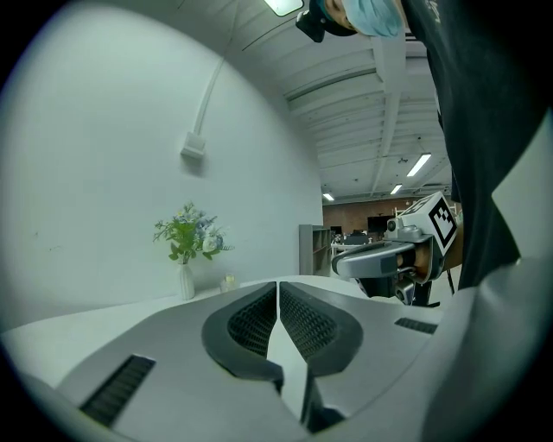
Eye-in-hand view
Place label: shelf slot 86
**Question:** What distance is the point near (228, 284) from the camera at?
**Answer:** 37.8cm

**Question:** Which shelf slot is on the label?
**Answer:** The label says shelf slot 86.

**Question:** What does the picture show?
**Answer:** A wide-angle view past a gripper's jaws shows a white table with a vase of flowers, and a person in a face mask standing at the right.

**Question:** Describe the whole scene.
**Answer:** A grey gripper with dark textured fingers points toward a white table, where a white vase of leafy flowers stands near a plain white wall. On the right, a person wearing a face mask and dark clothes is beside another grey device with a black-and-white marker on it. Behind them is an office-like room with ceiling lights, a grey shelf and dark screens.

